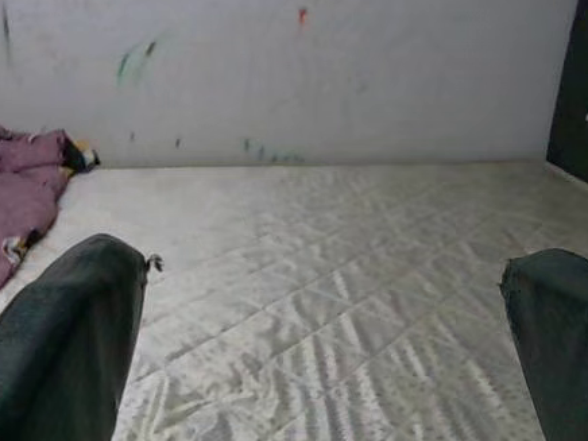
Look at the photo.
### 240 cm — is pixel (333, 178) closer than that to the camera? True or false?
true

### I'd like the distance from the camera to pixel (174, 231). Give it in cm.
109.5 cm

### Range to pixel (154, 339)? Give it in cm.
75.7 cm

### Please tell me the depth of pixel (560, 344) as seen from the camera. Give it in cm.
8.4 cm

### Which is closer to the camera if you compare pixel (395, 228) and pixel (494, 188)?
pixel (395, 228)

